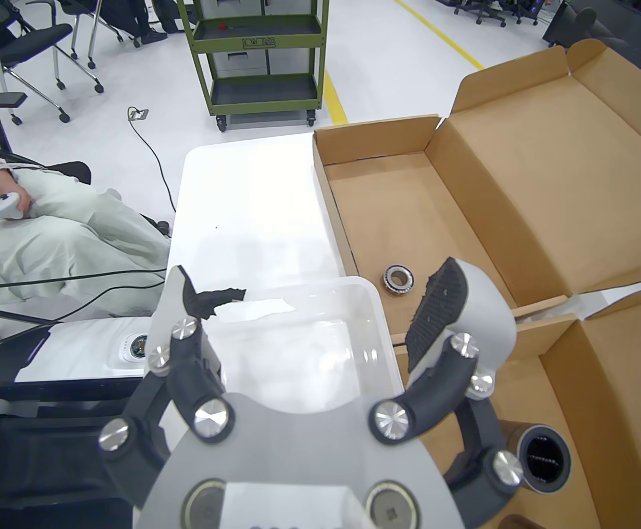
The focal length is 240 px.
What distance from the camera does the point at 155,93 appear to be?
5.427 ft

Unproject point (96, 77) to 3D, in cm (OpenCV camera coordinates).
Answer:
(-162.7, -131.4, 165.1)

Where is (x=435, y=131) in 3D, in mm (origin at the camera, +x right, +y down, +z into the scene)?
(205, -204, 391)

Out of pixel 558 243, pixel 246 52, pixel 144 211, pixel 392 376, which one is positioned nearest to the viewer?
pixel 392 376

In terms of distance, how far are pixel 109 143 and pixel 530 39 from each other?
4.070 metres

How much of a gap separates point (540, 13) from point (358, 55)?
135.41 inches

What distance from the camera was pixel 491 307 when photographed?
3.05 inches

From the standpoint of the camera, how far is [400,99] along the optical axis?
61.62 inches

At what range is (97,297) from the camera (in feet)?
1.692

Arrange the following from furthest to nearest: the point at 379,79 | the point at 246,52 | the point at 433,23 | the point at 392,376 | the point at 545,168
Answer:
1. the point at 433,23
2. the point at 379,79
3. the point at 246,52
4. the point at 545,168
5. the point at 392,376

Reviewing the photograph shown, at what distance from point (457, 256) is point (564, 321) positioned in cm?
13.4

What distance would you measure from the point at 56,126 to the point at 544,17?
5.600 meters

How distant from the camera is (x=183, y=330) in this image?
0.271 feet

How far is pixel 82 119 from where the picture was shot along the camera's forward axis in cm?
150.8

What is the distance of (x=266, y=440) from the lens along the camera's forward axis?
54 mm

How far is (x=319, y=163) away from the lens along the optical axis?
34.9 cm

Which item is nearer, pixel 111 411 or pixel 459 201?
pixel 459 201

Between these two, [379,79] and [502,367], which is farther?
[379,79]

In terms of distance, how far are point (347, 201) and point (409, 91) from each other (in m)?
1.738

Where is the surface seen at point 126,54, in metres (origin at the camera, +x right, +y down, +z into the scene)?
(-1.699, -1.805, 2.016)

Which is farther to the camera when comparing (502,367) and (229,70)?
(229,70)

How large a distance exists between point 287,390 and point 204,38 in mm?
1599

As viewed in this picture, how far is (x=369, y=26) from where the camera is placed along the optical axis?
7.249ft
